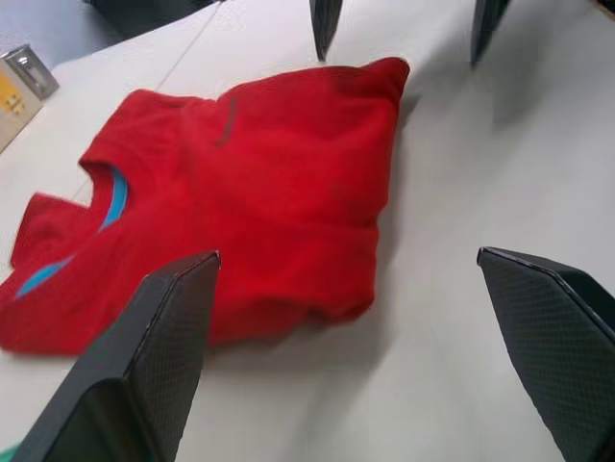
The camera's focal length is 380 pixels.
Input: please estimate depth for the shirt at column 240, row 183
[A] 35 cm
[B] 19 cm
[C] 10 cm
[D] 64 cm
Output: B
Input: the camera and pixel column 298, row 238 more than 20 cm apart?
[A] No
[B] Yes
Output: A
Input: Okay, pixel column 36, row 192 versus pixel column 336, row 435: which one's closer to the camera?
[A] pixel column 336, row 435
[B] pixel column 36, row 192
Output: A
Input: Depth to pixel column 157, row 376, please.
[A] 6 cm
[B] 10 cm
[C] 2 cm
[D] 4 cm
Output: A
